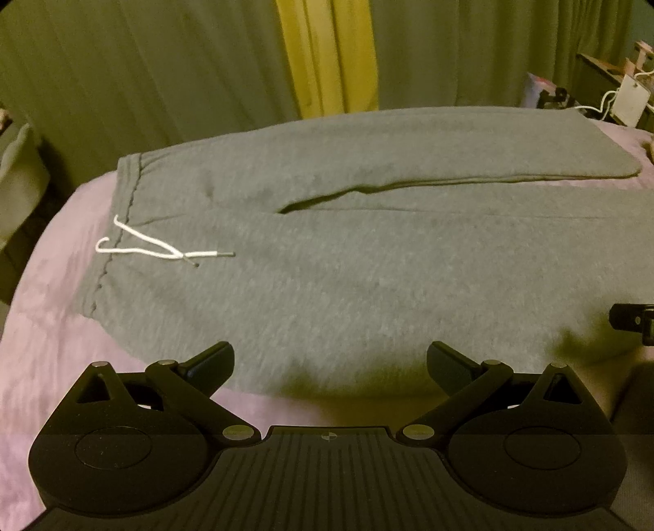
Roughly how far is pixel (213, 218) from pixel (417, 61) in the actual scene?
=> 100.6 centimetres
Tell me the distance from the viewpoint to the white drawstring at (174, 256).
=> 35.2 centimetres
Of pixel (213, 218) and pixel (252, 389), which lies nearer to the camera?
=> Pixel (252, 389)
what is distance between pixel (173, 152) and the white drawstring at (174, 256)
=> 22.4 centimetres
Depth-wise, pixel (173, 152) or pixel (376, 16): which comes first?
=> Pixel (173, 152)
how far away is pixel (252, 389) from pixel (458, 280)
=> 21.0 centimetres
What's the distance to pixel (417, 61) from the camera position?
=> 90.4 centimetres
